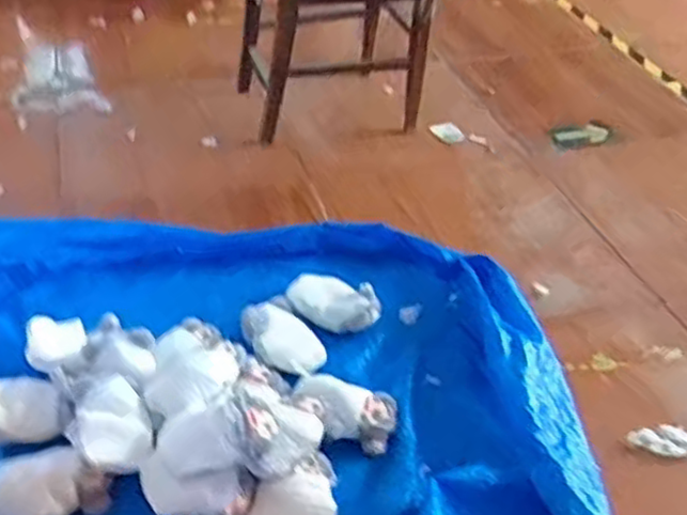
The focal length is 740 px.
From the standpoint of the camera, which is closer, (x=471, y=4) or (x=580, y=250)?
(x=580, y=250)

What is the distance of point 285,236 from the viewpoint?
155.0 centimetres

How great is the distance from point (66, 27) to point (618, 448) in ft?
7.032

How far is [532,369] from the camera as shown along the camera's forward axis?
1.257 metres

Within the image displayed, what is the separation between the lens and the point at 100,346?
3.916 feet

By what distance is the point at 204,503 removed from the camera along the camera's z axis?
1.030 metres

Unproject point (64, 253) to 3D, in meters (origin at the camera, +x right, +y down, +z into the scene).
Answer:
(-0.558, -0.006, 1.452)

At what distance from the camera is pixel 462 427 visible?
1206 mm

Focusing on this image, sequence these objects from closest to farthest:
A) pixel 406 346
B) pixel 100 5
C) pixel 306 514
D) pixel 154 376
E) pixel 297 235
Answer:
pixel 306 514, pixel 154 376, pixel 406 346, pixel 297 235, pixel 100 5

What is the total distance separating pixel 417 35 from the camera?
6.051 ft

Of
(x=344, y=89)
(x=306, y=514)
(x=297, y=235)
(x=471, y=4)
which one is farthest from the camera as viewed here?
(x=471, y=4)

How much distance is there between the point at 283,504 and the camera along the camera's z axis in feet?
3.365

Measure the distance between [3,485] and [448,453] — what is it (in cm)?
67.9

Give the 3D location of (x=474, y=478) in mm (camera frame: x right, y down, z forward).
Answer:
(199, 338, 1112)

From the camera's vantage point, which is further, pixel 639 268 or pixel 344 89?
pixel 344 89

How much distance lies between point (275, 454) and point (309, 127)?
3.546 feet

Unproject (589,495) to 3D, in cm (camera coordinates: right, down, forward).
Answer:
(35.6, 34.8, 107.1)

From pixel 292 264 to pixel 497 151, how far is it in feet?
2.485

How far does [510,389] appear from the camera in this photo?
1.226 m

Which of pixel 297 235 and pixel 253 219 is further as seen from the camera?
pixel 253 219

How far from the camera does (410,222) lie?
6.004ft

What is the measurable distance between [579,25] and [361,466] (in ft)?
6.341

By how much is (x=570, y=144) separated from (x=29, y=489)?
1.620m
